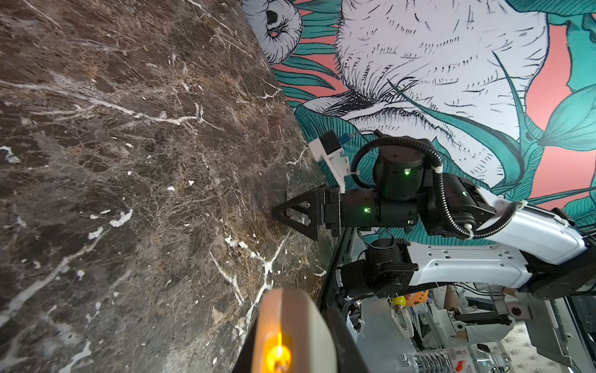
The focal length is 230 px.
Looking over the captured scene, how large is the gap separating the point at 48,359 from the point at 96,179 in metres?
0.12

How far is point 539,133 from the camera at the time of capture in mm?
568

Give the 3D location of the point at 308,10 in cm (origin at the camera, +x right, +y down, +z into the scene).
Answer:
(3.1, -47.5, 67.2)

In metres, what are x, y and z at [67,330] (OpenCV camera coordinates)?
(-0.147, 0.086, 0.149)

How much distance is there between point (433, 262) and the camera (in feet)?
1.34

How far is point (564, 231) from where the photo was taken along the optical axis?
344 mm

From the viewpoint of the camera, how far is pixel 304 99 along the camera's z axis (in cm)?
73.4

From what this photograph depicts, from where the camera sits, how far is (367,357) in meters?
0.47

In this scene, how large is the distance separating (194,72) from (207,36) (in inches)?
4.91

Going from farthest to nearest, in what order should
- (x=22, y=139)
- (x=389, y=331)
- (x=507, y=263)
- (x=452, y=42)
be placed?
(x=389, y=331)
(x=452, y=42)
(x=507, y=263)
(x=22, y=139)

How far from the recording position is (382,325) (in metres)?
0.62

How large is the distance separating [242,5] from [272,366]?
898 mm

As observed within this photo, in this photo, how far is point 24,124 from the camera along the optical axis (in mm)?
168

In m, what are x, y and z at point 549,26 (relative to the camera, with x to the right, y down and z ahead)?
(0.557, -0.330, 0.514)

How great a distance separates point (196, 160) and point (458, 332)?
143.1cm

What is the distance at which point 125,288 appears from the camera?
0.600ft

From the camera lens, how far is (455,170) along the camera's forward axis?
0.65 m

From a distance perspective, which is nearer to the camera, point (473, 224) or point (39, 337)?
point (39, 337)

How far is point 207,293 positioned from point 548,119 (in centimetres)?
80.1

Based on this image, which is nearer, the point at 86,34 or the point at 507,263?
the point at 86,34

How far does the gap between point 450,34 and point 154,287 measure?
763 mm

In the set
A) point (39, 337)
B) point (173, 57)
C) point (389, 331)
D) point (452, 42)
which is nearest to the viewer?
point (39, 337)
